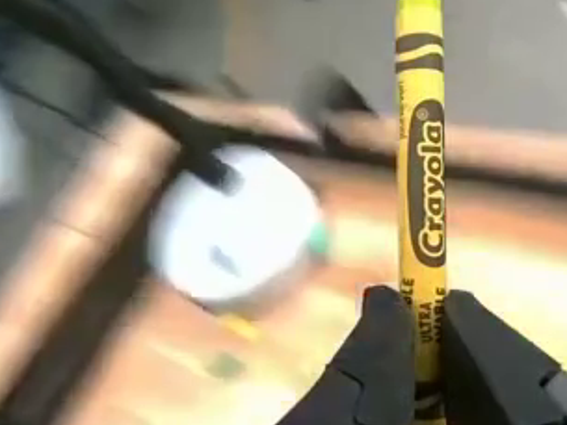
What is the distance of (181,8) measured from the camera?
9.415ft

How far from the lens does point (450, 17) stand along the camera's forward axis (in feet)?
6.030

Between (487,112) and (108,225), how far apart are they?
1.215 meters

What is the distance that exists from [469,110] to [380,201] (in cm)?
125.3

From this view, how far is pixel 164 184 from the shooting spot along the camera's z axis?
0.580 meters

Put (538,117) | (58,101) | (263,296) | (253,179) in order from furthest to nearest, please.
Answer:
(58,101)
(538,117)
(253,179)
(263,296)

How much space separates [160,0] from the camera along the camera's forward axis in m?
3.040

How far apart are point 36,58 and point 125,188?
305.9cm

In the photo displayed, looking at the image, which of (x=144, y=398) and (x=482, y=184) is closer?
(x=482, y=184)

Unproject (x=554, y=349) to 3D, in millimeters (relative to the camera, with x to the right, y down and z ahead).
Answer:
(148, 76, 311)

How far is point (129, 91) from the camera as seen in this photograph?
1.347ft

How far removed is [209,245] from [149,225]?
10.9cm

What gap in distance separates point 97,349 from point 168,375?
0.263 ft

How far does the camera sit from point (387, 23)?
78.34 inches

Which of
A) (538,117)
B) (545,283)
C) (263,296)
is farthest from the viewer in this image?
(538,117)

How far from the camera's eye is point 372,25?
6.649 ft

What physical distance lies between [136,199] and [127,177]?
47 mm

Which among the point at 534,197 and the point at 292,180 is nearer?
the point at 534,197

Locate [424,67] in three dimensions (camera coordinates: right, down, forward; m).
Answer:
(0.023, -0.023, 0.095)

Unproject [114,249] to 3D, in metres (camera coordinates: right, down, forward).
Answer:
(-0.148, 0.033, 0.568)

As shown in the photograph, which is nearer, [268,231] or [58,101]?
[268,231]

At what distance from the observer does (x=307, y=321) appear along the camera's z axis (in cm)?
41.8

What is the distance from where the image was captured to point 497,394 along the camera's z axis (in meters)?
0.065
